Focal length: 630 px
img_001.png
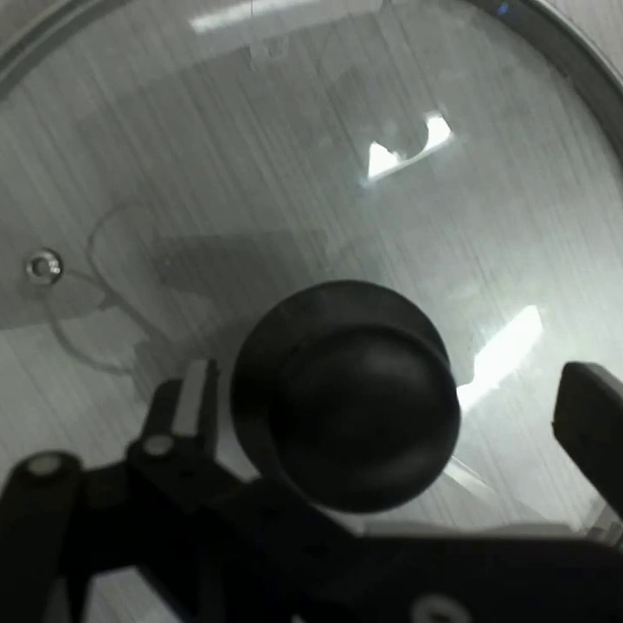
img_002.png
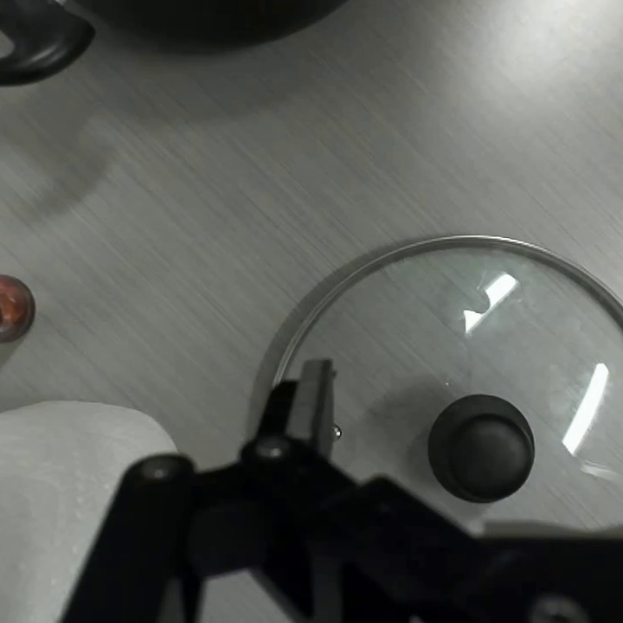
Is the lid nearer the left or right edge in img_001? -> left
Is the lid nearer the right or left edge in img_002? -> right
